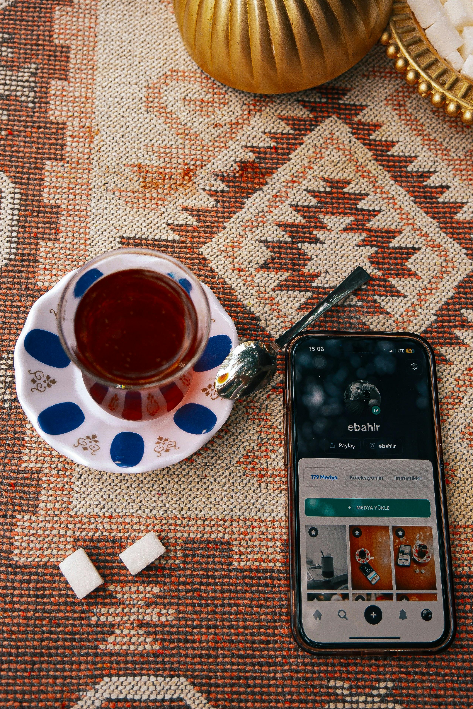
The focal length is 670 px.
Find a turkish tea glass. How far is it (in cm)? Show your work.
Position in the image: (171, 371)
Endpoints: (124, 248), (149, 418)
Apparent size = √((149 − 124)² + (418 − 248)²) = 172 px
Real size ≈ 7.6 cm
Depth = focal length × real size ÷ apparent size = 670 × 7.6 ÷ 172 = 29.6 cm
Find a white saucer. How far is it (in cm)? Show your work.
Position in the image: (102, 425)
Endpoints: (17, 380), (225, 420)
Apparent size = √((225 − 17)² + (420 − 380)²) = 212 px
Real size ≈ 9.8 cm
Depth = focal length × real size ÷ apparent size = 670 × 9.8 ÷ 212 = 31.0 cm
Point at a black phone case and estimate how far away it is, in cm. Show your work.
Position in the image: (440, 515)
Endpoints: (352, 333), (380, 654)
Apparent size = √((380 − 352)² + (654 − 333)²) = 322 px
Real size ≈ 15.1 cm
Depth = focal length × real size ÷ apparent size = 670 × 15.1 ÷ 322 = 31.4 cm
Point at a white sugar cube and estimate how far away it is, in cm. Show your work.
Position in the image: (81, 573)
Endpoints: (71, 553), (90, 591)
Apparent size = √((90 − 71)² + (591 − 553)²) = 42 px
Real size ≈ 2.0 cm
Depth = focal length × real size ÷ apparent size = 670 × 2.0 ÷ 42 = 31.9 cm
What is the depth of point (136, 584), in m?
0.320
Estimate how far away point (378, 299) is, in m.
0.357
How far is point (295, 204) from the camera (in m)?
0.365
